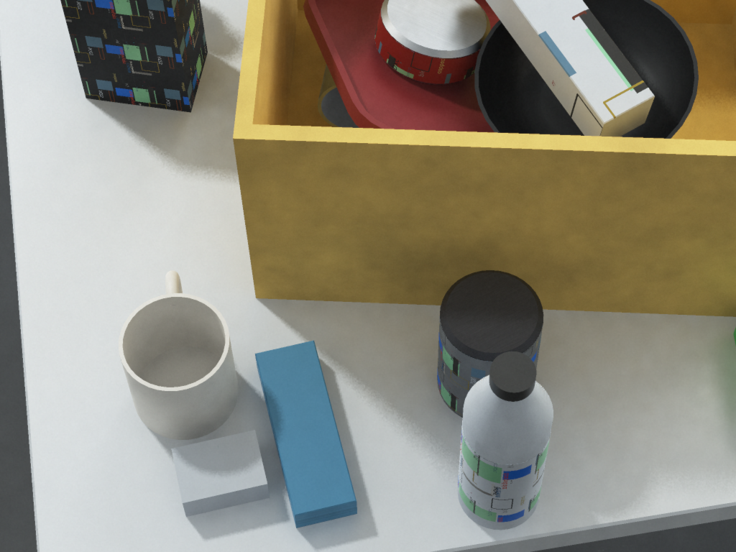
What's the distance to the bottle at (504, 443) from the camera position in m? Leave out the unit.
1.15
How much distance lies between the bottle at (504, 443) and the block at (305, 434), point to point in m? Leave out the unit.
0.19
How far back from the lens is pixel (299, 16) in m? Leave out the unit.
1.51
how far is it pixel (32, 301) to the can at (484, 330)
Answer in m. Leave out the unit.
0.38
